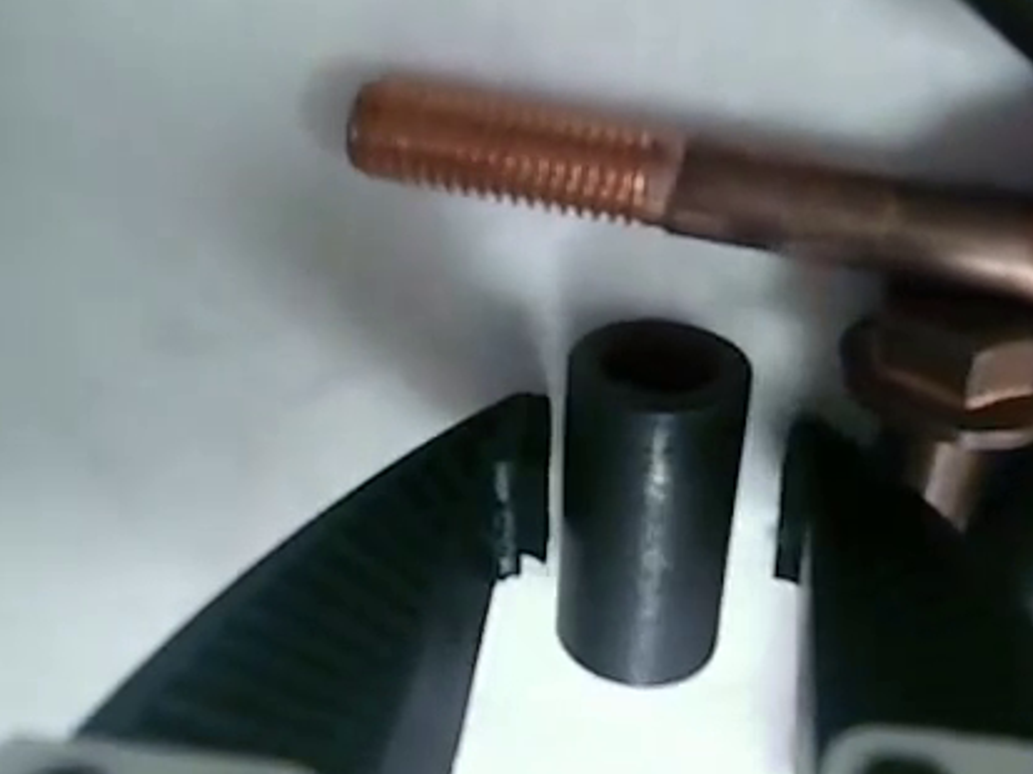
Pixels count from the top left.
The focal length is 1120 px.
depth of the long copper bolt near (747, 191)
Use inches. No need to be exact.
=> The long copper bolt near (747, 191) sits about 4 inches away.
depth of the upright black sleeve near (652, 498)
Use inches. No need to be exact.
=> The upright black sleeve near (652, 498) sits about 4 inches away.
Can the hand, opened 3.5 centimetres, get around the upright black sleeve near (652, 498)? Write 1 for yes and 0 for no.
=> 1
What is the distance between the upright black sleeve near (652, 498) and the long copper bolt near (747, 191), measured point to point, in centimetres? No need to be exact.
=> Estimated: 3 centimetres.
